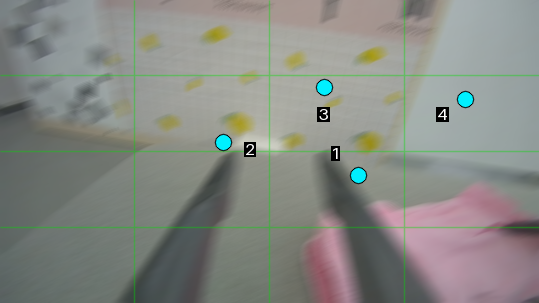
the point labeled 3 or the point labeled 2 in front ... the point labeled 3
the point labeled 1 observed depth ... 388 mm
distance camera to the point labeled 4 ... 919 mm
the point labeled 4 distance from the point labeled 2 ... 1148 mm
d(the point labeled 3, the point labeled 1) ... 532 mm
